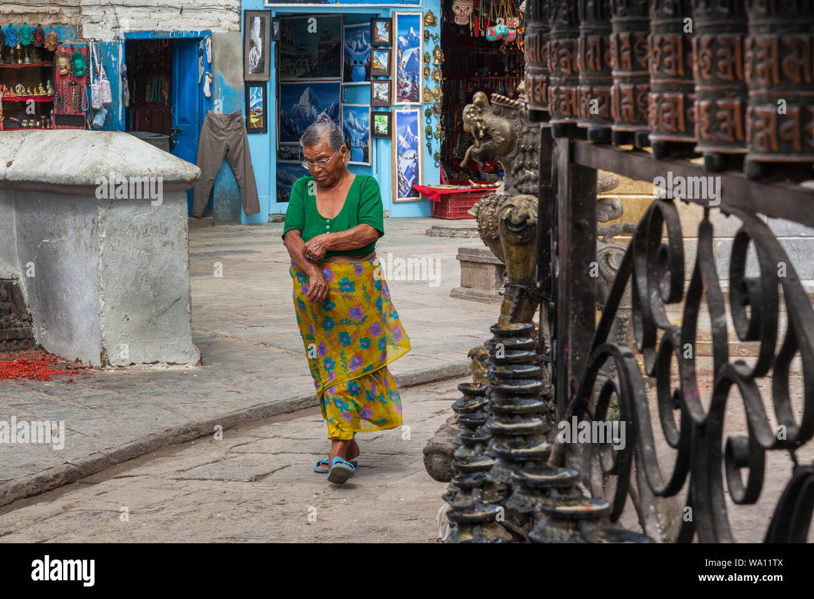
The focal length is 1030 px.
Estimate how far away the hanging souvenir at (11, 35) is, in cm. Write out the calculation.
Edges: (9, 24), (12, 47)
Actual span ≈ 31.6 cm
Span in pixels = √((12 - 9)² + (47 - 24)²) = 23 px
Distance = focal length × actual span / span in pixels = 1030 × 31.6 / 23 = 1415.1 cm
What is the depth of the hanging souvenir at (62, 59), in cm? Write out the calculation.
Edges: (62, 46), (64, 75)
Actual span ≈ 41.2 cm
Span in pixels = √((64 - 62)² + (75 - 46)²) = 29 px
Distance = focal length × actual span / span in pixels = 1030 × 41.2 / 29 = 1463.3 cm
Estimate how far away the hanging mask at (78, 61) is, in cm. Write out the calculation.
Edges: (77, 49), (79, 76)
Actual span ≈ 38.8 cm
Span in pixels = √((79 - 77)² + (76 - 49)²) = 27 px
Distance = focal length × actual span / span in pixels = 1030 × 38.8 / 27 = 1480.1 cm
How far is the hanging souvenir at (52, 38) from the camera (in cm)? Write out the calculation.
Edges: (52, 28), (52, 51)
Actual span ≈ 32.3 cm
Span in pixels = 51 - 28 = 23 px
Distance = focal length × actual span / span in pixels = 1030 × 32.3 / 23 = 1446.5 cm
